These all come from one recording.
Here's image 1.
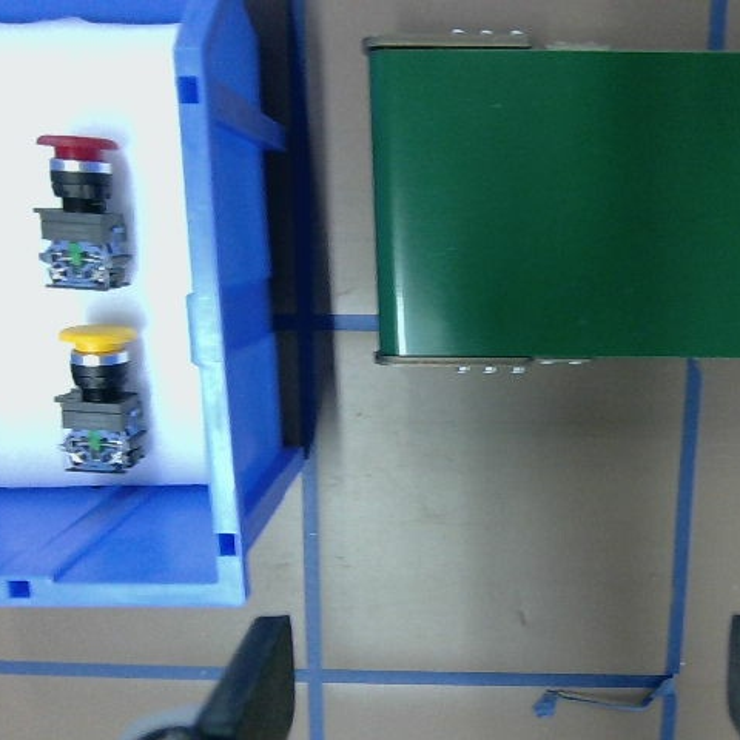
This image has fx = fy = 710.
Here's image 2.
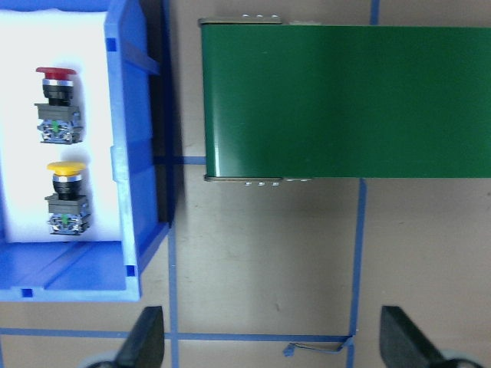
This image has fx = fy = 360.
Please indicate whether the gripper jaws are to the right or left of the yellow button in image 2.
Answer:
right
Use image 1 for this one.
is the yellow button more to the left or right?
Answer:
left
